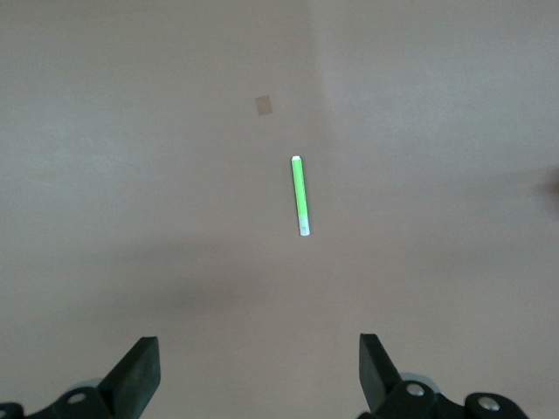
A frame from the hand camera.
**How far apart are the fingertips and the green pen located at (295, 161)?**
Approximately 420 millimeters.

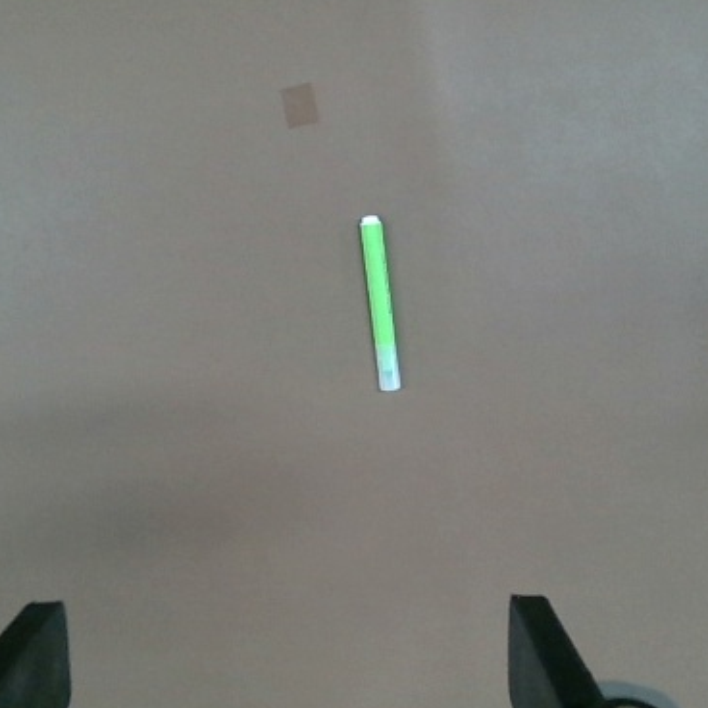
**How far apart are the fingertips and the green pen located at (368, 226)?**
Approximately 420 millimeters.

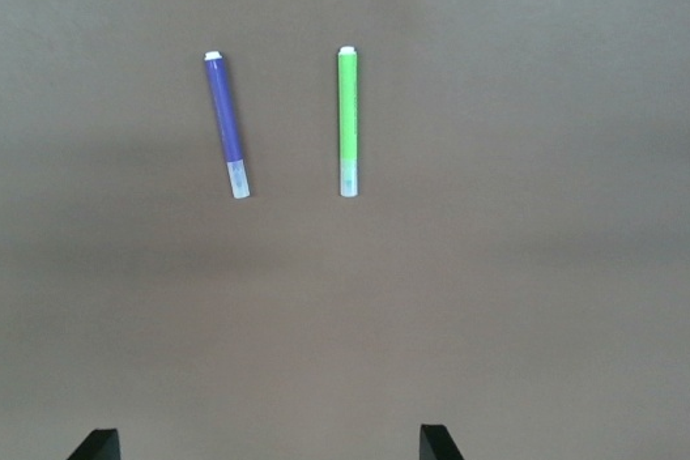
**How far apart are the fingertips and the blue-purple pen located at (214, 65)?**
Approximately 362 millimeters.

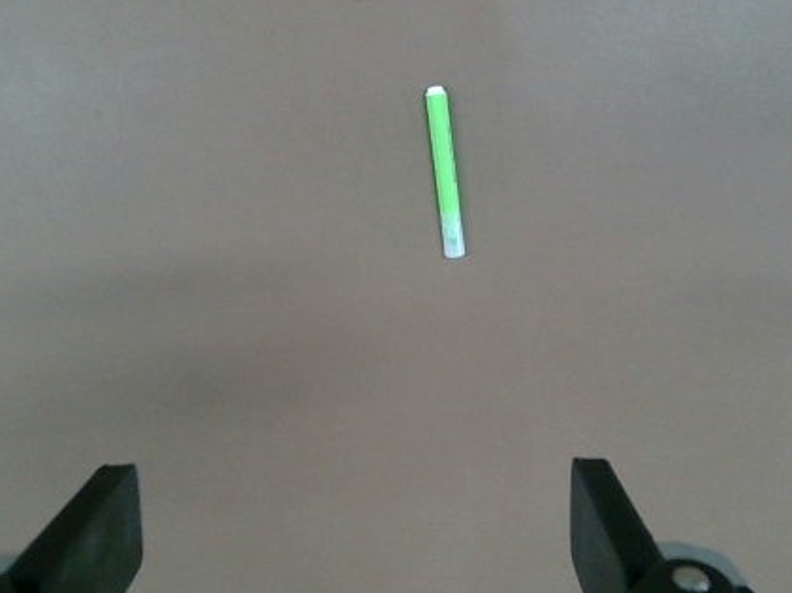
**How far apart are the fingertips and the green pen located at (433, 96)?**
Approximately 421 millimeters.

